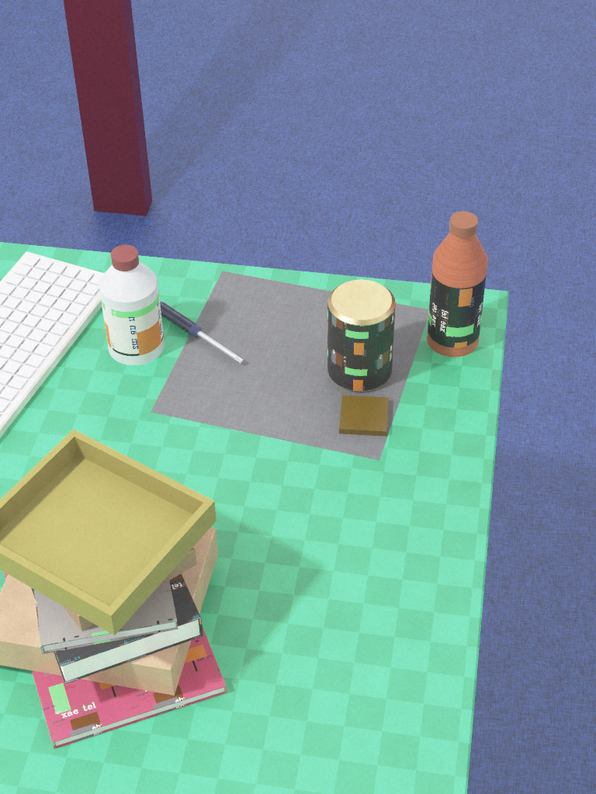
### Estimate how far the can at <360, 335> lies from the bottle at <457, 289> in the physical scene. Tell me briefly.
Somewhere around 0.12m.

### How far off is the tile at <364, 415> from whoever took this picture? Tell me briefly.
Estimated at 1.55m.

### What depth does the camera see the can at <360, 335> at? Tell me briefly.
1.52m, roughly.

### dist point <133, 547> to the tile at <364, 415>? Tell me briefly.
About 0.37m.

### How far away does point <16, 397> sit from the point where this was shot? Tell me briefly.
Estimated at 1.56m.

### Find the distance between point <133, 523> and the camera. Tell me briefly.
Around 1.30m.

